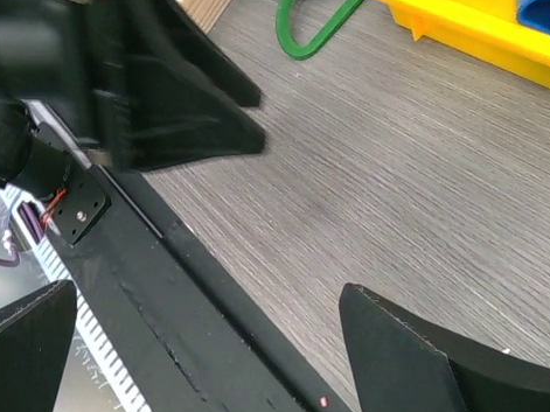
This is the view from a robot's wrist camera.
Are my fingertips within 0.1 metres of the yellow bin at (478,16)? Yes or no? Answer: no
